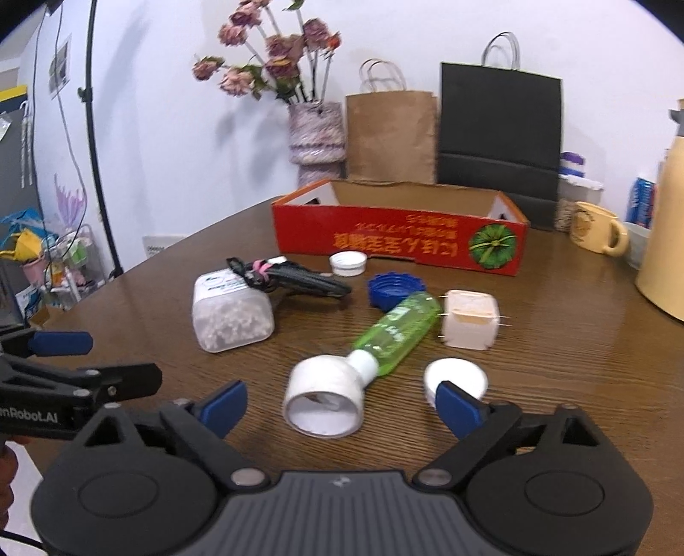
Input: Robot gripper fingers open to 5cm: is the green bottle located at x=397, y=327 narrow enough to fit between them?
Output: Yes
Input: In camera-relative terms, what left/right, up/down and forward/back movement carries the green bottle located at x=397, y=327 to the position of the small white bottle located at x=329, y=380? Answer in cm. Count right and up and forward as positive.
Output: -4.5, -2.3, -6.2
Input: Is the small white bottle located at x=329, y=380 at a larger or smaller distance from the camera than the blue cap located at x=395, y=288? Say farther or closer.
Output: closer
